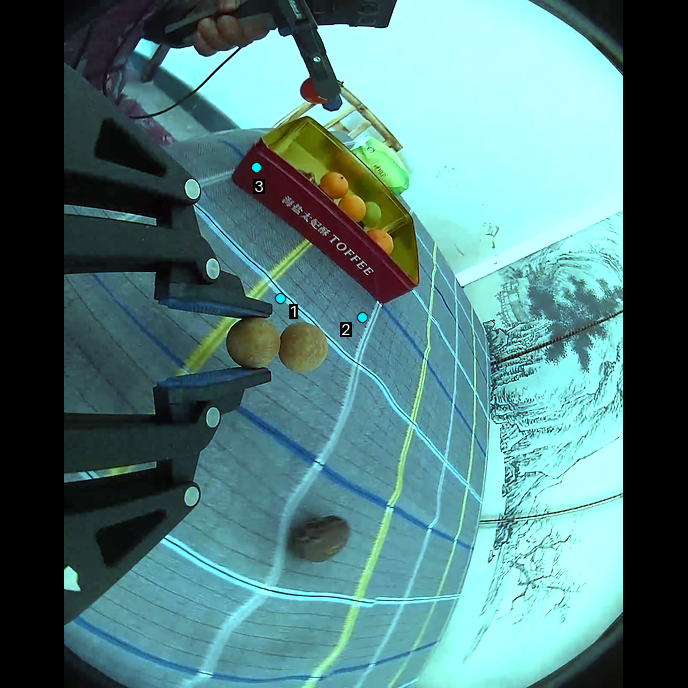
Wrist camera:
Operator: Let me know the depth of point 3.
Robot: Roughly 19.4 cm from the viewpoint.
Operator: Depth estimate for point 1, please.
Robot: It's about 21.1 cm away.
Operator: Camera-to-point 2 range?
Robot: The depth is 28.4 cm.
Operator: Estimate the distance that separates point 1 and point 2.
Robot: That's roughly 10.5 cm.
